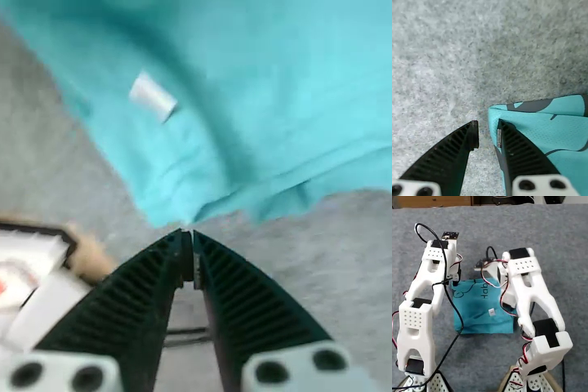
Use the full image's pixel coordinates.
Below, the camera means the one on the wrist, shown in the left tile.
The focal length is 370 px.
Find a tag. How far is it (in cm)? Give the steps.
Pixel: (153, 97)
Opposite edges: (133, 81), (172, 113)
Size in pixels = √((172 - 133)² + (113 - 81)²) = 50 px
True size ≈ 2.0 cm
Depth = focal length · true size / size in pixels = 370 · 2.0 / 50 = 14.8 cm
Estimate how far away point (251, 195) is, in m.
0.177
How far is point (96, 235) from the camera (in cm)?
21.9
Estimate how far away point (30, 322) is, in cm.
21.2
